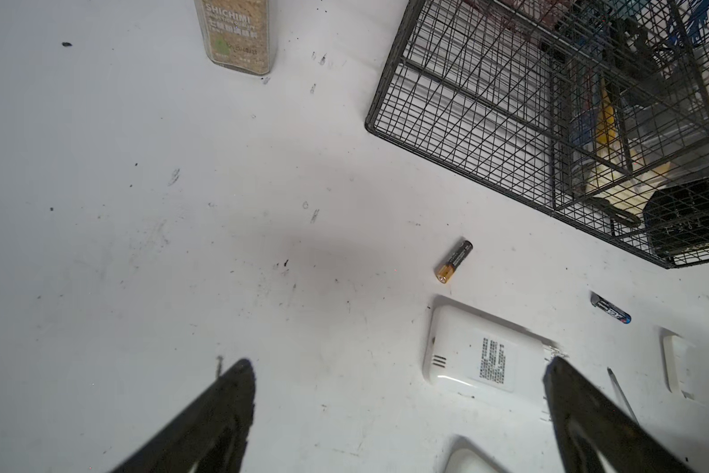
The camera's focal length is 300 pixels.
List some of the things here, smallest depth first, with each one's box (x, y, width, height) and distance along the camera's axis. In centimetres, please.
- white plastic device: [423, 305, 137, 115], 22.1 cm
- white plastic device: [663, 335, 36, 67], 31.1 cm

